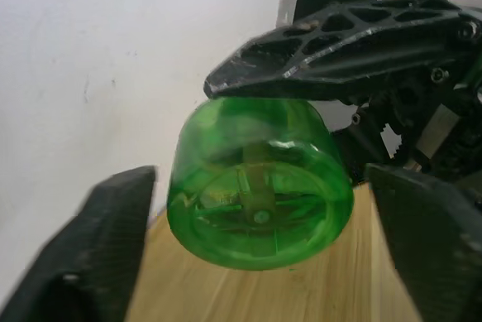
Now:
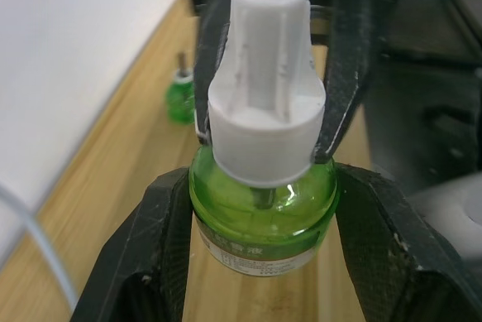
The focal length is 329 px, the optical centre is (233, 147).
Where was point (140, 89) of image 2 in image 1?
hidden
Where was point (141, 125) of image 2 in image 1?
[174, 266]
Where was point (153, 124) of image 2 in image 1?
[186, 267]
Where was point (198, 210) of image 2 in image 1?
on the gripper
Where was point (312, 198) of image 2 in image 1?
moved
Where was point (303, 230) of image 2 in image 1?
moved
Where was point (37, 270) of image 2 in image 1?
out of view
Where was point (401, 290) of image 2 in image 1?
on the gripper
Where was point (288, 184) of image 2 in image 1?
moved
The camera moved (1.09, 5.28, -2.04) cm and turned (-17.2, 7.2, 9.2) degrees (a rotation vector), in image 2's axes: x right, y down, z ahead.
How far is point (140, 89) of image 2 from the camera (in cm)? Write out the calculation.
Same point in image 1: hidden, so can't triangulate
Depth ~ 39.0 cm
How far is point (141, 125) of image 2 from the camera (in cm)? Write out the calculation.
Same point in image 1: (174, 266)
Lens distortion: small
Without the rotation = (174, 266) rotated by (17.2, -7.2, -9.2) degrees = (147, 175)
Shift in y = 175 - 125 = 50 px
Pixels from centre = 175 - 147 = 28 px
Depth = (focal length * move down - pixels from centre * move ahead) / shift = (329 * 5.28 - 28 * (-2.04)) / 50 = (1737.12 - (-57.12)) / 50 = 1794.24 / 50 = 35.9 cm
